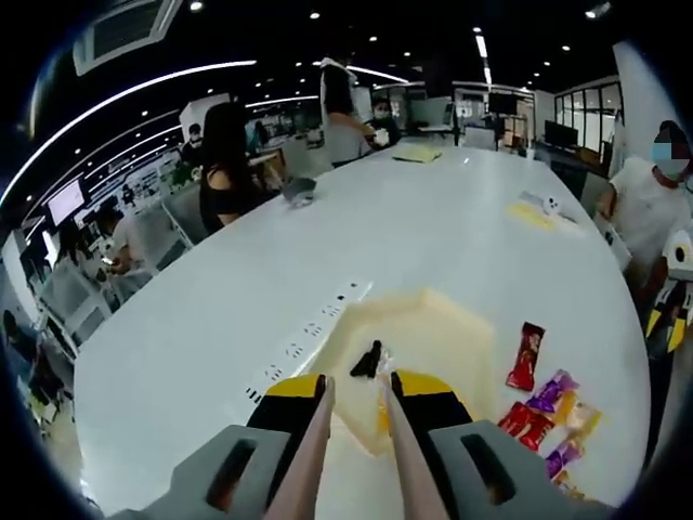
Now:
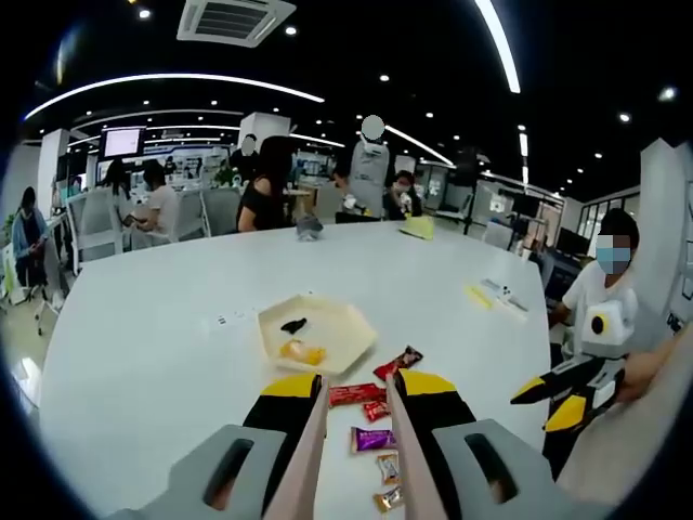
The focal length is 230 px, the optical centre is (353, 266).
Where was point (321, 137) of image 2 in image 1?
[265, 98]
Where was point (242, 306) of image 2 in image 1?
[268, 351]
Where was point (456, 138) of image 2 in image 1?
[407, 54]
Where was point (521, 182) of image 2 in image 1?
[484, 83]
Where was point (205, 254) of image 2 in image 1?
[186, 280]
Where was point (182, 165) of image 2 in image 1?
[140, 186]
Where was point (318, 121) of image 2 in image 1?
[258, 84]
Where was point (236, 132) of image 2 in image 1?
[179, 130]
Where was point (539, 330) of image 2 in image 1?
[601, 244]
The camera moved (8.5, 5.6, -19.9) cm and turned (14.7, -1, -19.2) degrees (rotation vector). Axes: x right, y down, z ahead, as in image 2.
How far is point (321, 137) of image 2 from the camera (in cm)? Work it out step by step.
Same point in image 1: (265, 98)
Lens distortion: too large to triangulate
Depth ~ 499.7 cm
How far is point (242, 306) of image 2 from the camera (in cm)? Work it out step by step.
Same point in image 1: (268, 351)
Lens distortion: too large to triangulate
Depth ~ 45.7 cm
